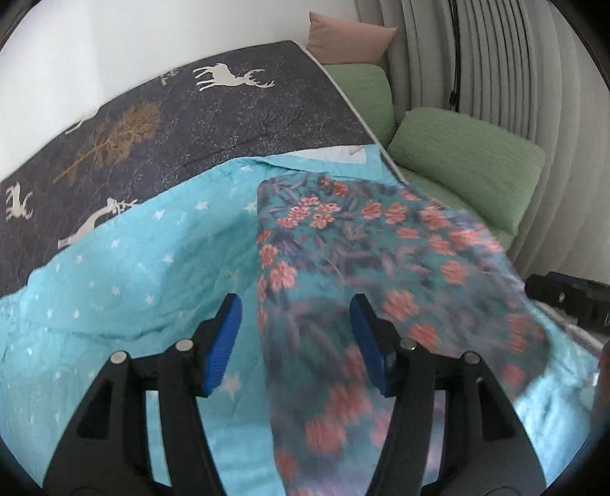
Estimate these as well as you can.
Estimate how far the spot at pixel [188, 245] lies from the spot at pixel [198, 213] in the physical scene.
Just about 0.073 m.
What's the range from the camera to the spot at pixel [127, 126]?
I'd estimate 0.526 m.
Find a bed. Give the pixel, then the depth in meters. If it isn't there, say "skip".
[126, 275], 0.374 m
